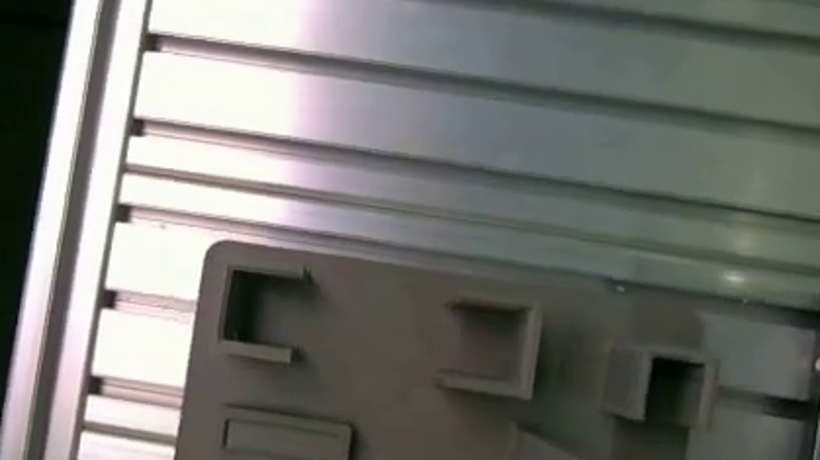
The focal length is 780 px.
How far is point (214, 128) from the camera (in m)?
0.354
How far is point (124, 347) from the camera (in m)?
0.353
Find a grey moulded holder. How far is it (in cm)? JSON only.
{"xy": [654, 382], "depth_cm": 32.2}
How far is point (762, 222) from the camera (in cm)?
33.6
